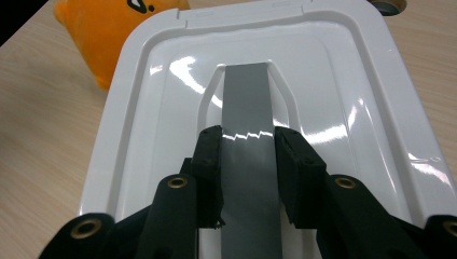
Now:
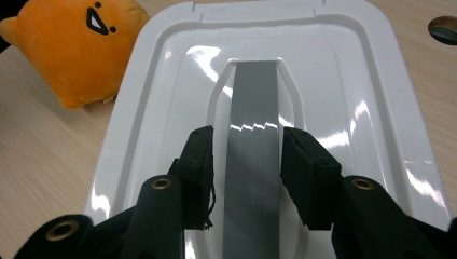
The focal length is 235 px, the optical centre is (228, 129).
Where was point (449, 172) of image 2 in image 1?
hidden
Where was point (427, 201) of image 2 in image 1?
[348, 146]
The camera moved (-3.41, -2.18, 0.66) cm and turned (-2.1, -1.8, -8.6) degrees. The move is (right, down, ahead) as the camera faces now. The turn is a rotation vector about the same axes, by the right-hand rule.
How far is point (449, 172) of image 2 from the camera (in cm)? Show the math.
Same point in image 1: hidden, so can't triangulate
Depth ≈ 22.8 cm
